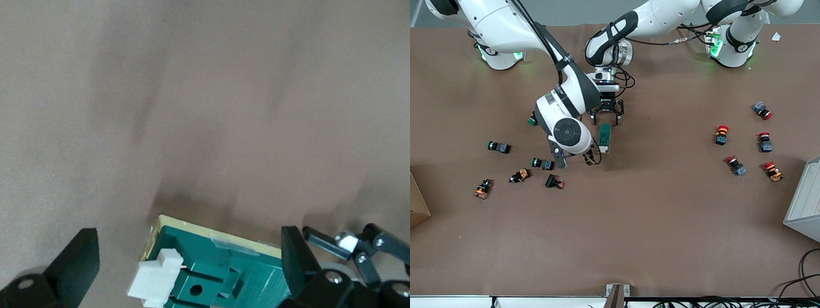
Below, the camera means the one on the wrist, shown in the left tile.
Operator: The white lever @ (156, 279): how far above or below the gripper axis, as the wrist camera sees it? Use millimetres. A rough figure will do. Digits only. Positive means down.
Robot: 41
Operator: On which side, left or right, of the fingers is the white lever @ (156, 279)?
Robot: left
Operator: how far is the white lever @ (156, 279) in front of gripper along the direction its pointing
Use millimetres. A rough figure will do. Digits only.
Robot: 21
